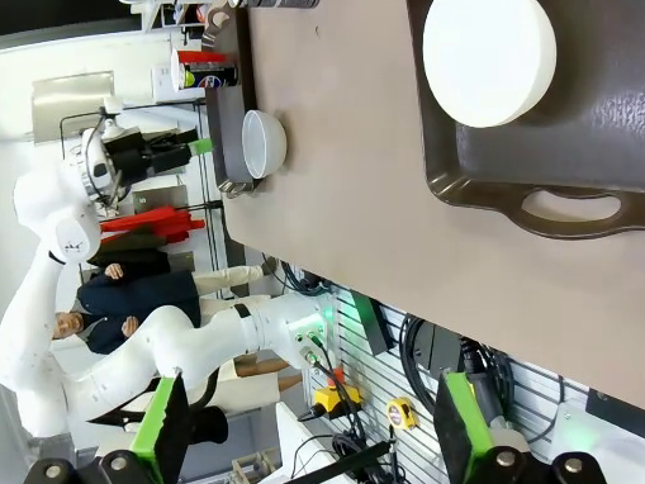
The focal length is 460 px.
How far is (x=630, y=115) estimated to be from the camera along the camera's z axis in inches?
9.49

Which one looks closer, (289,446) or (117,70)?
(289,446)

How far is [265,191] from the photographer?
2.783ft

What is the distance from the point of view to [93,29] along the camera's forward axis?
3.198 m

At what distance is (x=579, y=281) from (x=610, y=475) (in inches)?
9.69

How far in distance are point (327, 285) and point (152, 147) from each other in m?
0.468

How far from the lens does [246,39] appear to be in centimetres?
77.7

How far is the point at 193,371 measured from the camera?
2.943 feet

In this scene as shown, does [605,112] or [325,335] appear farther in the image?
[325,335]

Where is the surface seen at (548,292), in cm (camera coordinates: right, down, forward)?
(17.9, 3.8, 33.3)

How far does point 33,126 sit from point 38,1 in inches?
42.94

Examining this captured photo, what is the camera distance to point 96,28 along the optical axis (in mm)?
3212

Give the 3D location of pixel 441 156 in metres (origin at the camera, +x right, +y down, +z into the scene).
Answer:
(0.106, -0.077, 0.397)

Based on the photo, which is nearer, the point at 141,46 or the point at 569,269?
the point at 569,269

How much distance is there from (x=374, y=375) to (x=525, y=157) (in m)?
0.645

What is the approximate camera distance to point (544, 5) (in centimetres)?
27.7

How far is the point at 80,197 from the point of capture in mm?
655

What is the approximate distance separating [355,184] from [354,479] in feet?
2.346

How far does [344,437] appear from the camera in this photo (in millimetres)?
930

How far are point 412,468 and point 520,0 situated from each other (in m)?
0.805

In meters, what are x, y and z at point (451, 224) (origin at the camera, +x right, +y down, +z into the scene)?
(0.122, -0.017, 0.424)

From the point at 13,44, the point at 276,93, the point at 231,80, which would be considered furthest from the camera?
the point at 13,44

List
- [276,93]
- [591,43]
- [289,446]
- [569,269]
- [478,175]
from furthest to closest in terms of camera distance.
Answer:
[289,446] → [276,93] → [478,175] → [569,269] → [591,43]
